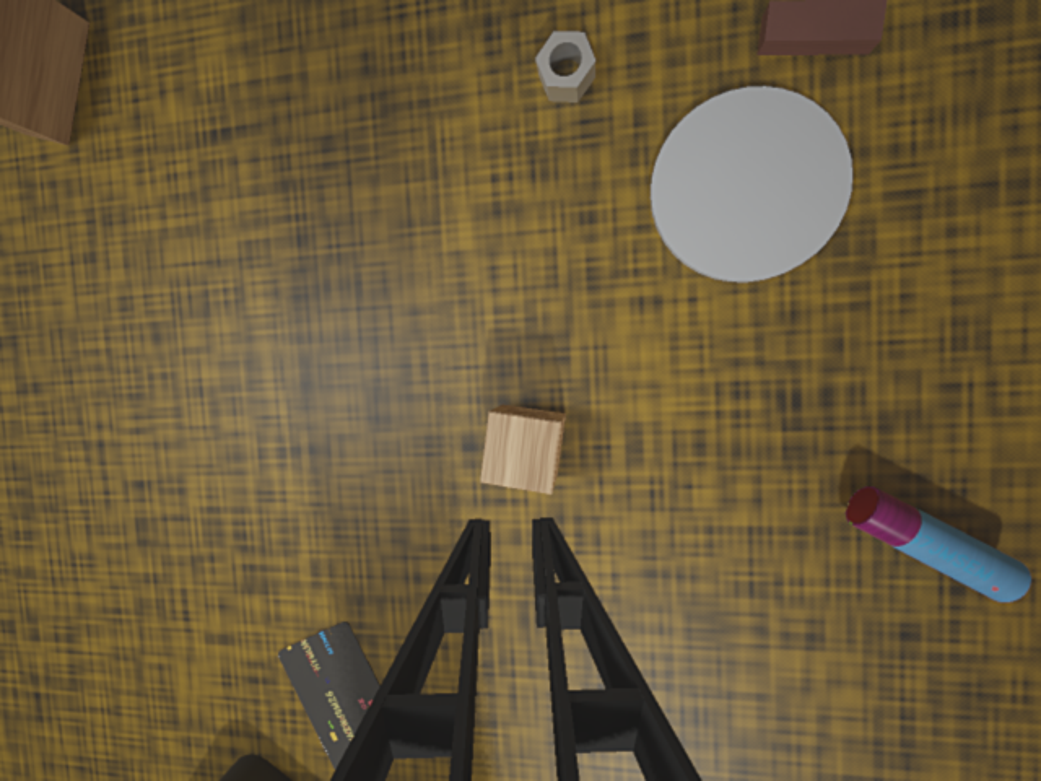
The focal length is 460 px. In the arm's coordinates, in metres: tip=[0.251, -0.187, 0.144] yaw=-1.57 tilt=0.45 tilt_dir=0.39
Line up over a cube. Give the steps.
Cube: pixel (522, 448)
Going straight down, the gripper lands at: (555, 440)
Offset right in the picture ≈ -0.015 m
Offset up in the picture ≈ -0.004 m
Picture right, in the arm's axes = (cos(yaw), sin(yaw)) = (cos(-1.57), sin(-1.57)) = (0.001, -1.000)
Picture up, in the arm's axes = (-sin(yaw), cos(yaw)) = (1.000, 0.001)
Move = offset right * picture right + offset up * picture up = -0.015 * (0.001, -1.000) + (-0.004) * (1.000, 0.001) = (-0.004, 0.015) m
New position = tip + move = (0.251, -0.187) + (-0.004, 0.015) = (0.247, -0.172) m
Length of the move = sqrt((-0.004)^2 + 0.015^2) = 0.016 m
Lined up already (within 0.02 m)? 0.016 < 0.02, so yes
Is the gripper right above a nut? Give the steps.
Nut: pixel (558, 54)
Going straight down, the gripper lands at: (555, 440)
Offset right in the picture ≈ -0.001 m
Offset up in the picture ≈ 0.192 m
Picture right, in the arm's axes = (cos(yaw), sin(yaw)) = (cos(-1.57), sin(-1.57)) = (0.001, -1.000)
Picture up, in the arm's axes = (-sin(yaw), cos(yaw)) = (1.000, 0.001)
Move = offset right * picture right + offset up * picture up = -0.001 * (0.001, -1.000) + 0.192 * (1.000, 0.001) = (0.192, 0.001) m
New position = tip + move = (0.251, -0.187) + (0.192, 0.001) = (0.443, -0.186) m
Length of the move = sqrt(0.192^2 + 0.001^2) = 0.192 m
Lined up (within 0.02 m)? 0.192 >= 0.02, so no
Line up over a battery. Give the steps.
Battery: pixel (937, 544)
Going straight down, the gripper lands at: (555, 440)
Offset right in the picture ≈ 0.170 m
Offset up in the picture ≈ -0.045 m
Picture right, in the arm's axes = (cos(yaw), sin(yaw)) = (cos(-1.57), sin(-1.57)) = (0.001, -1.000)
Picture up, in the arm's axes = (-sin(yaw), cos(yaw)) = (1.000, 0.001)
Move = offset right * picture right + offset up * picture up = 0.170 * (0.001, -1.000) + (-0.045) * (1.000, 0.001) = (-0.045, -0.170) m
New position = tip + move = (0.251, -0.187) + (-0.045, -0.170) = (0.206, -0.357) m
Length of the move = sqrt((-0.045)^2 + (-0.170)^2) = 0.176 m
Lined up already (within 0.02 m)? 0.176 >= 0.02, so no
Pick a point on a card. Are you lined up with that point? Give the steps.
Card: pixel (331, 684)
Going straight down, the gripper lands at: (555, 440)
Offset right in the picture ≈ -0.140 m
Offset up in the picture ≈ -0.159 m
Picture right, in the arm's axes = (cos(yaw), sin(yaw)) = (cos(-1.57), sin(-1.57)) = (0.001, -1.000)
Picture up, in the arm's axes = (-sin(yaw), cos(yaw)) = (1.000, 0.001)
Move = offset right * picture right + offset up * picture up = -0.140 * (0.001, -1.000) + (-0.159) * (1.000, 0.001) = (-0.159, 0.140) m
New position = tip + move = (0.251, -0.187) + (-0.159, 0.140) = (0.092, -0.047) m
Length of the move = sqrt((-0.159)^2 + 0.140^2) = 0.212 m
Lined up (within 0.02 m)? 0.212 >= 0.02, so no
